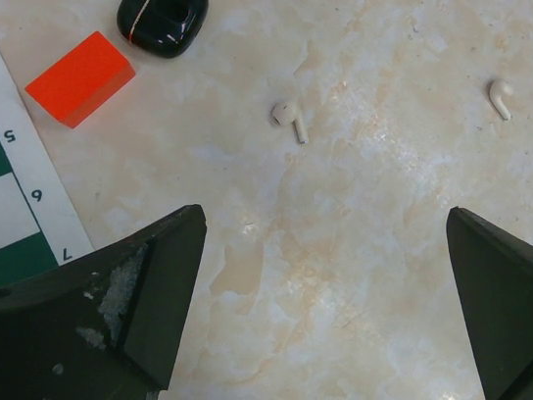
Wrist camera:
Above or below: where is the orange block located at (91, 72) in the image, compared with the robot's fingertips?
Above

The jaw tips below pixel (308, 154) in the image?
Yes

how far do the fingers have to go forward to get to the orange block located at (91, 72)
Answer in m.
0.108 metres

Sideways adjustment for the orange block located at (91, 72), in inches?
Left: 5.0 inches

